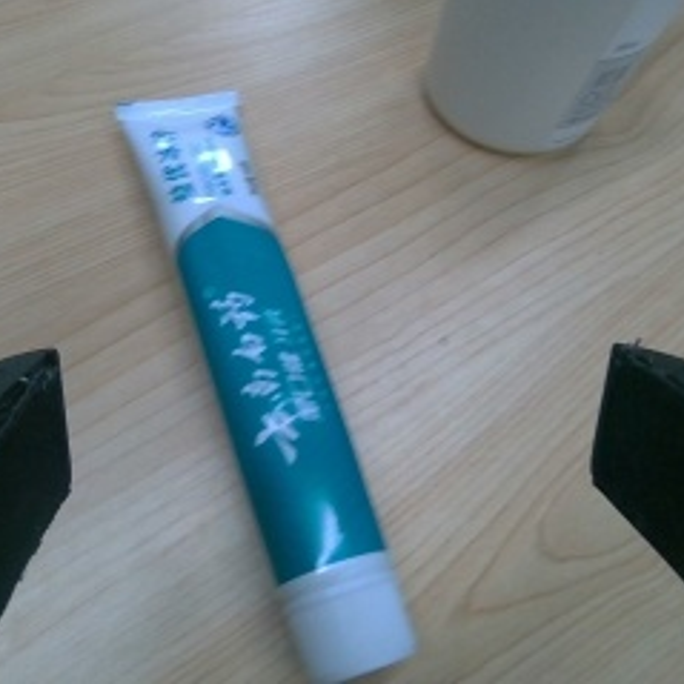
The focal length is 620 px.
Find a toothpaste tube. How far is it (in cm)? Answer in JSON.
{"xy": [304, 487], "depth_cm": 15.3}
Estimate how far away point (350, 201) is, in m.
0.225
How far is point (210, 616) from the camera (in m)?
0.163
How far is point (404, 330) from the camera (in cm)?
20.2
